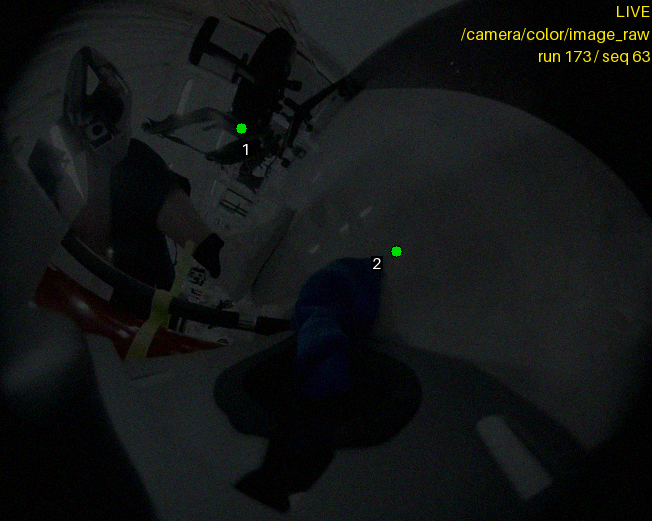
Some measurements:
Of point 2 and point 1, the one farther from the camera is point 1.
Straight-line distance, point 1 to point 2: 39 in.
